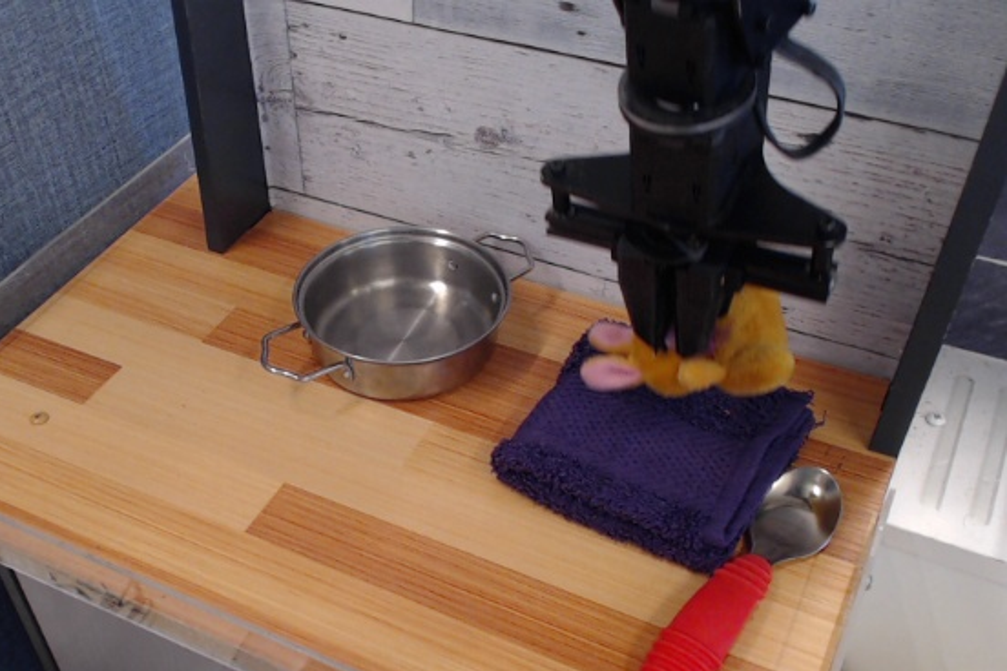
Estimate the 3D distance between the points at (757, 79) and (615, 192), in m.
0.057
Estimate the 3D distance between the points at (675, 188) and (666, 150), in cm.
1.5
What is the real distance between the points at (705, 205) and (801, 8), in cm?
6.2
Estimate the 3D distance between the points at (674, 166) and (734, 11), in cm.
5.2
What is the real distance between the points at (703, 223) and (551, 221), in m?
0.064
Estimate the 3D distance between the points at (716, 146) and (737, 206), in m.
0.034
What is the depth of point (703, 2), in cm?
29.6
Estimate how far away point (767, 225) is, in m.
0.351
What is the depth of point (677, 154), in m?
0.338
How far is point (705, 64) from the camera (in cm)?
30.6
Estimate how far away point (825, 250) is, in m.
0.351
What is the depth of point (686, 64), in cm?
31.0
